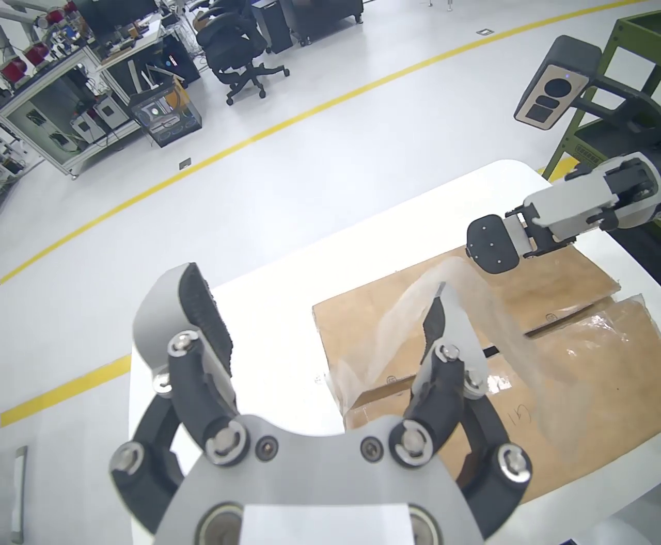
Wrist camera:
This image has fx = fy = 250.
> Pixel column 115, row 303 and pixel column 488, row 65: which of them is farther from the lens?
When pixel column 115, row 303 and pixel column 488, row 65 are compared by camera distance, the farther is pixel column 488, row 65.
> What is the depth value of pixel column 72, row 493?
Pixel column 72, row 493 appears at a camera distance of 1.02m.
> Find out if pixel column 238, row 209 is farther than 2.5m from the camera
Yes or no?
no
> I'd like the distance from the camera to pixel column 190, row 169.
The camera depth at pixel column 190, row 169 is 2.00m.
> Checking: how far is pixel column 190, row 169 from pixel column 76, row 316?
As the crow flies, pixel column 190, row 169 to pixel column 76, row 316 is 1.36m.
